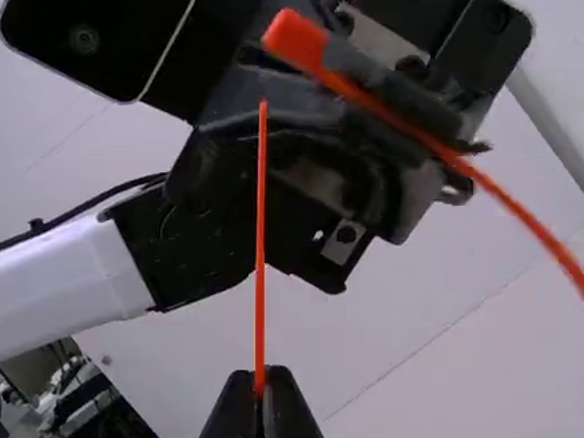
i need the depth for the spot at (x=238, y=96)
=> That's 12.1 centimetres.
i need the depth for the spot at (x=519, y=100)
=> That's 81.1 centimetres.
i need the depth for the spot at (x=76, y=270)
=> That's 24.7 centimetres.
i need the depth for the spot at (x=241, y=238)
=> That's 16.8 centimetres.
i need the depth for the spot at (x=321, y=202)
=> That's 14.5 centimetres.
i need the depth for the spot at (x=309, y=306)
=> That's 83.5 centimetres.
